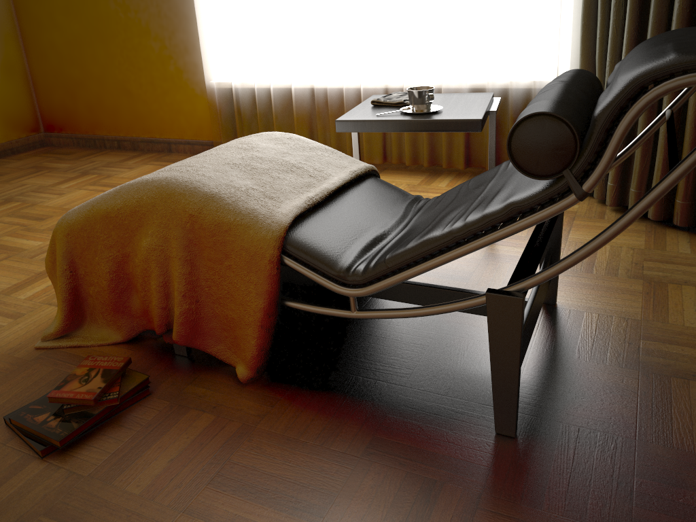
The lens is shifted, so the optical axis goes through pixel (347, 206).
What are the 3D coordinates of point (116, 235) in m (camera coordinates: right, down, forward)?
(-0.63, 0.08, 1.64)

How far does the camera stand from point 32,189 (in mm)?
3434

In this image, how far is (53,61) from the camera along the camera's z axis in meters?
4.27

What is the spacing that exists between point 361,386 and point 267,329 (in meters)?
0.28

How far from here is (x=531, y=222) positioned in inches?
44.9

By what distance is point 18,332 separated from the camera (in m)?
1.88

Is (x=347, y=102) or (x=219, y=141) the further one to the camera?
(x=219, y=141)

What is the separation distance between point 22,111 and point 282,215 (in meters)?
3.75

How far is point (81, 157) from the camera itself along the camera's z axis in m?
4.12

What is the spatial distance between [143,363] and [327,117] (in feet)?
6.57

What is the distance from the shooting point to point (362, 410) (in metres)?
1.41

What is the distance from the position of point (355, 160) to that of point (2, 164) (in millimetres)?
3235

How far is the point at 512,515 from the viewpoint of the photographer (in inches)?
43.4

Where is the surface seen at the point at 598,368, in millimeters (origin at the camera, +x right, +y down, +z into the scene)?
(627, 403, 1503)

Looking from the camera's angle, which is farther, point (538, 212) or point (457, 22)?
point (457, 22)

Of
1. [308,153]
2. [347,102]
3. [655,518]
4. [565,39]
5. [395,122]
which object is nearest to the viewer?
[655,518]

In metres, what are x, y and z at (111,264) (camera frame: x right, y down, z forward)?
(-0.66, 0.16, 1.69)

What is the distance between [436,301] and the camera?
5.34 feet

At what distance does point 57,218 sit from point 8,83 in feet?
6.42

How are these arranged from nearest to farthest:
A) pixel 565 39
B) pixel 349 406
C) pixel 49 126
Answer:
1. pixel 349 406
2. pixel 565 39
3. pixel 49 126

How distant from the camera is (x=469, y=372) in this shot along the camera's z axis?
152 cm

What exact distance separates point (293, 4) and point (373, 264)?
2211mm

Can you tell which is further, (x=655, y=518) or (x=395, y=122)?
(x=395, y=122)
